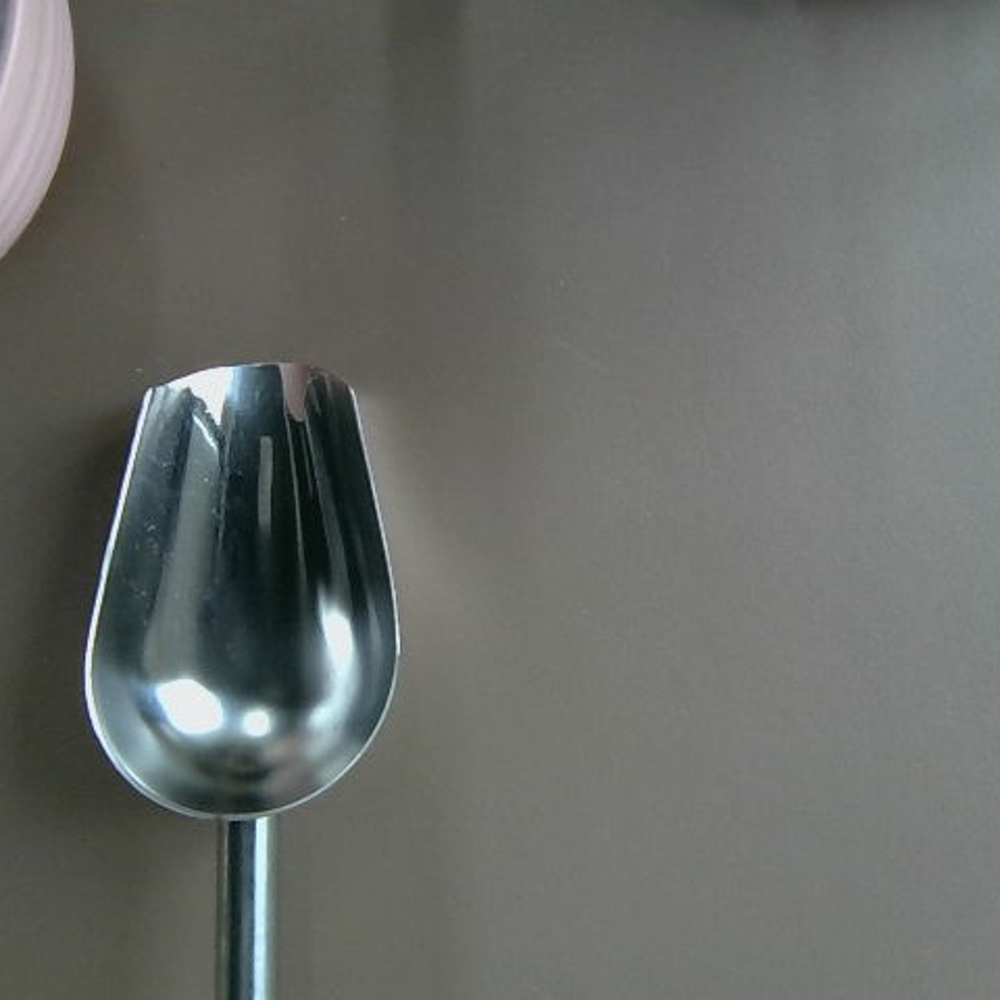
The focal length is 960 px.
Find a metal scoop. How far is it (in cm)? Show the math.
Position in the image: (238, 603)
Opposite edges: (86, 646), (386, 709)
Apparent span = √((386 - 86)² + (709 - 646)²) = 307 px
True span ≈ 9.8 cm
Distance = focal length · true span / apparent span = 960 · 9.8 / 307 = 30.6 cm
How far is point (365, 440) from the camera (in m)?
0.340
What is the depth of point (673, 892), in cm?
33.6
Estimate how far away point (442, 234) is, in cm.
33.9
